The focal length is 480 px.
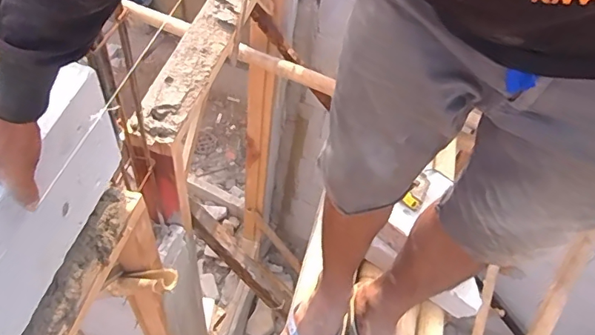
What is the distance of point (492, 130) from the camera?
2.054 ft

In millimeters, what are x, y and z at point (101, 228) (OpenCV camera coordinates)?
(-299, 93, 694)

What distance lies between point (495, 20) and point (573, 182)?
31.4 cm

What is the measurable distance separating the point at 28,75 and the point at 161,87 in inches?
21.14

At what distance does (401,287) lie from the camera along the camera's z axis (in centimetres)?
90.6

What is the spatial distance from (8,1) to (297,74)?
129.2 cm

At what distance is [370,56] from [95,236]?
0.468 metres

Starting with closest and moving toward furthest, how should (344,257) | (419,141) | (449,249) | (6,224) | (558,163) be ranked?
1. (6,224)
2. (558,163)
3. (419,141)
4. (449,249)
5. (344,257)

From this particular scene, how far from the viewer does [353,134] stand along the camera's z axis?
24.28 inches

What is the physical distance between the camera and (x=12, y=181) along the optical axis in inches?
17.81

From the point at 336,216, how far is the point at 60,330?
0.478 metres

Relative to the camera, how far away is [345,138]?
24.90 inches

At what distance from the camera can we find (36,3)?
0.363 meters

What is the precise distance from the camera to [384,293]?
3.079ft

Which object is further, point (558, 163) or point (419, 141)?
point (419, 141)

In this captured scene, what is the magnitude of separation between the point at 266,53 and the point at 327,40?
350 mm

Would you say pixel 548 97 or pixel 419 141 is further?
pixel 419 141

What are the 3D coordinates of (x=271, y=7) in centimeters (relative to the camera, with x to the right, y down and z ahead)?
(-8.6, -51.3, 150.9)

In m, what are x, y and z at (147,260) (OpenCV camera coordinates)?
(-0.296, 0.183, 0.908)

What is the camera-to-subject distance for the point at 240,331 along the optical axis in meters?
2.763

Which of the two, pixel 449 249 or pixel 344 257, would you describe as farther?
pixel 344 257

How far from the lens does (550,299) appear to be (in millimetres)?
1637

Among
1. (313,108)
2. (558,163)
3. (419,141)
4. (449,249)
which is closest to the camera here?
(558,163)
